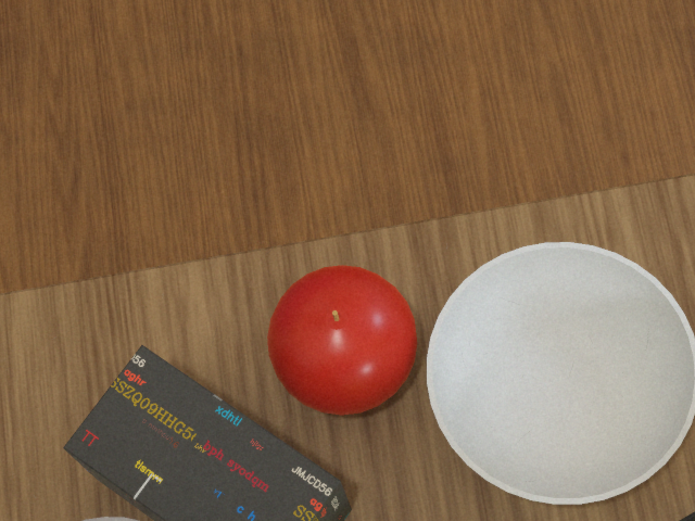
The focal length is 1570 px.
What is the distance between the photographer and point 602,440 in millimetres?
824

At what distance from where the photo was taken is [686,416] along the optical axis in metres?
0.779

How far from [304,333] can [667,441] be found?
190 millimetres

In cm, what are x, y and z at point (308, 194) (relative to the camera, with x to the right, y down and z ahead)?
(-4.2, -7.1, 170.6)

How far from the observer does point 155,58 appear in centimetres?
177.8

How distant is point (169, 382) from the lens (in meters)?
0.780

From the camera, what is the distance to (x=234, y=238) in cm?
169.6

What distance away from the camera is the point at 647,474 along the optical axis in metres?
0.769

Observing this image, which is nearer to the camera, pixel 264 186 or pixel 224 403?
pixel 224 403

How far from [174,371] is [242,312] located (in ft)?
0.313

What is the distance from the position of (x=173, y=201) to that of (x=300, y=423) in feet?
2.951

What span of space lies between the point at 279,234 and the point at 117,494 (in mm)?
871

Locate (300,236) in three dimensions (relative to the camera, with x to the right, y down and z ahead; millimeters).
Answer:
(-51, -26, 1691)

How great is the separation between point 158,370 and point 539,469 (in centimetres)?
20.3

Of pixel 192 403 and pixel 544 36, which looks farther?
pixel 544 36

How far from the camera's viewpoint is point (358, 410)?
2.652ft

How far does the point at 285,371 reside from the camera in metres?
0.801

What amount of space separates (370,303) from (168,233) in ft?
3.066

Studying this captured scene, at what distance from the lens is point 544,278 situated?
2.733ft

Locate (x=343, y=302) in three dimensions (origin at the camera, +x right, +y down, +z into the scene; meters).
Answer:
(-0.002, 0.021, 0.791)
